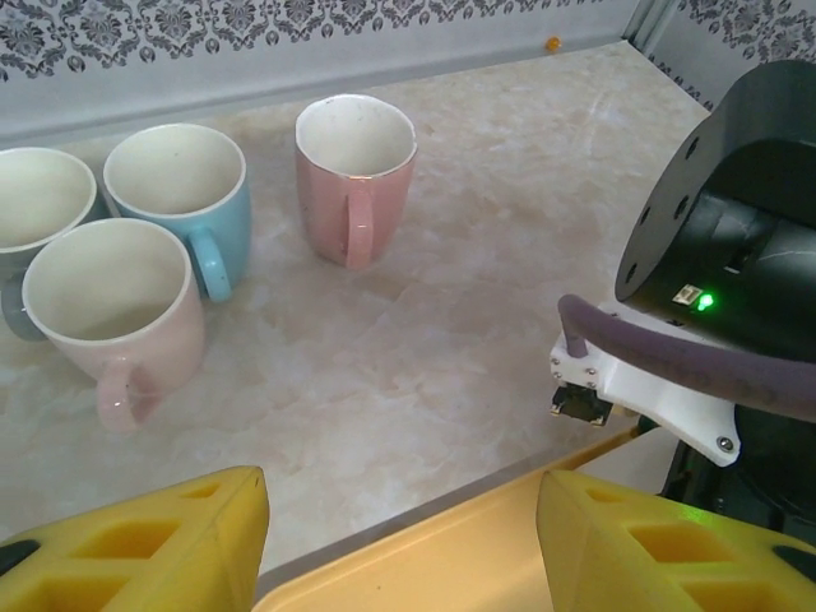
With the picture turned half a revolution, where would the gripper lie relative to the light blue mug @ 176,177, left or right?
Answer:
left
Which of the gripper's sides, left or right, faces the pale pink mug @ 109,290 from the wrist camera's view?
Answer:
left
